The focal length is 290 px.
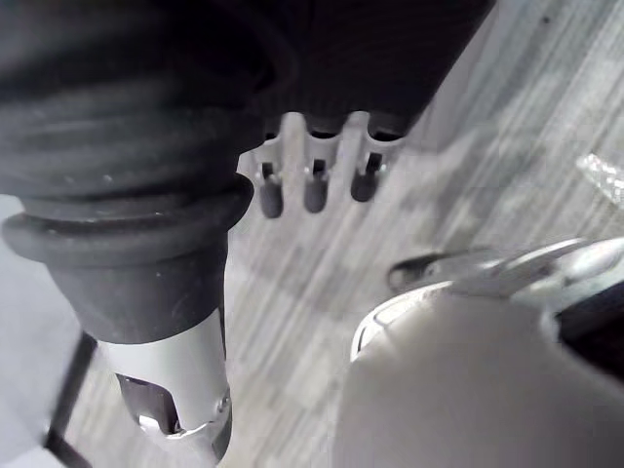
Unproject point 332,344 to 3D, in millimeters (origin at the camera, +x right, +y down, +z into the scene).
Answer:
(60, 206, 599)

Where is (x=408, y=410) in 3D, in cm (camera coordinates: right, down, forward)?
(3.7, 6.0, 10.4)

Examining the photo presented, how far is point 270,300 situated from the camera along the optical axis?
63.9 cm

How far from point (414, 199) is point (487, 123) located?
0.16 metres

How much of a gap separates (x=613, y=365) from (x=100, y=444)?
119.0 cm

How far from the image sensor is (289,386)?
641mm

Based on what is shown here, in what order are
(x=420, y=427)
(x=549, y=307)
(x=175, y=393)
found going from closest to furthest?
(x=175, y=393) → (x=420, y=427) → (x=549, y=307)

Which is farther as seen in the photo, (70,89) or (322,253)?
(322,253)

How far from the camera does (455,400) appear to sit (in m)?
0.10

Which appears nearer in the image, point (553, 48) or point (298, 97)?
point (298, 97)

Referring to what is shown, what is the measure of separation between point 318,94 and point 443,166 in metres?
0.48

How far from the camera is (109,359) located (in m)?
0.07

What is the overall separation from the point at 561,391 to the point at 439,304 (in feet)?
0.19

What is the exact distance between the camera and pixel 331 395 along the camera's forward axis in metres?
0.61

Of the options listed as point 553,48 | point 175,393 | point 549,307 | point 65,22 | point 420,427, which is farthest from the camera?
point 553,48

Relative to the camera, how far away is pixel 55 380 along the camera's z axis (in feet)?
2.61

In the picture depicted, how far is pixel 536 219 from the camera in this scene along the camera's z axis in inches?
18.26

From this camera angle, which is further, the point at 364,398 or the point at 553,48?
the point at 553,48

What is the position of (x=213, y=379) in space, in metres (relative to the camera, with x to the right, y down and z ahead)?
(-0.024, 0.036, 0.077)

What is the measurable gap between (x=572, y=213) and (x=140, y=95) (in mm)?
598

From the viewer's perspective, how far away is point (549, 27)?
1.421ft

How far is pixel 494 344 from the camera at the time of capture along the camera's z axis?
0.11 m

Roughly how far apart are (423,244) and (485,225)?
0.10 metres
